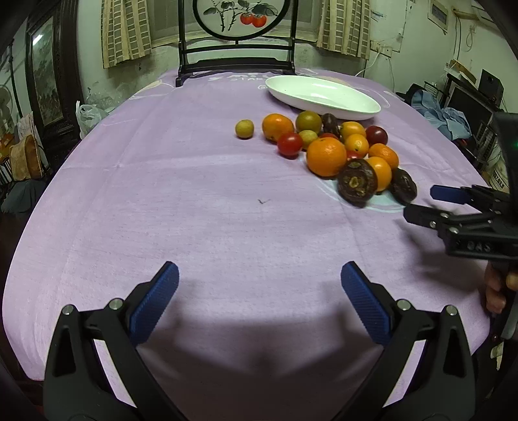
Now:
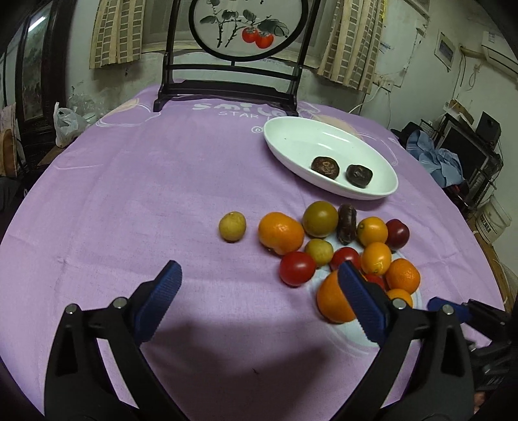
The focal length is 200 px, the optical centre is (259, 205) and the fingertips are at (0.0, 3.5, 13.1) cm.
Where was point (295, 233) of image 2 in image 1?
[286, 123]
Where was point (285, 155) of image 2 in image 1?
[282, 93]
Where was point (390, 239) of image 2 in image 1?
[370, 138]
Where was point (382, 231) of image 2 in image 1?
[359, 129]
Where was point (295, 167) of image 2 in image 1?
[290, 99]
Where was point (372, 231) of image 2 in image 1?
[350, 129]
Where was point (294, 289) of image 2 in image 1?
[290, 160]
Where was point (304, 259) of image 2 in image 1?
[293, 135]
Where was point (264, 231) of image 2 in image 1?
[266, 124]
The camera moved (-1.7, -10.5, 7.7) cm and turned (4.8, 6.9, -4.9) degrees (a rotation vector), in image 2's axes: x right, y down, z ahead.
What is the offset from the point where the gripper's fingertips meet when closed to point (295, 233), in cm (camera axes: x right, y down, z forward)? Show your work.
Match in image 1: (286, 123)
Lens distortion: too large to triangulate
Depth ≈ 16.8 cm
Right of the camera = (x - centre x) * depth / focal length = (295 - 259) * 16.8 / 200 = 3.0 cm
Down from the camera = (y - centre y) * depth / focal length = (233 - 205) * 16.8 / 200 = 2.4 cm
Offset = (right, down, depth) - fingertips = (3.0, 2.4, 16.8) - (0.0, 3.5, 13.1) = (3.0, -1.1, 3.7) cm
Between the fingers? no
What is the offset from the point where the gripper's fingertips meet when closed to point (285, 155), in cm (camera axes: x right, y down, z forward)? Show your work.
Match in image 1: (282, 93)
Lens distortion: too large to triangulate
Depth ≈ 25.0 cm
Right of the camera ≈ 3.4 cm
Down from the camera ≈ -6.4 cm
Offset = (right, down, depth) - fingertips = (3.4, -6.4, 25.0) - (0.0, 3.5, 13.1) = (3.4, -9.9, 11.9) cm
Between the fingers? no
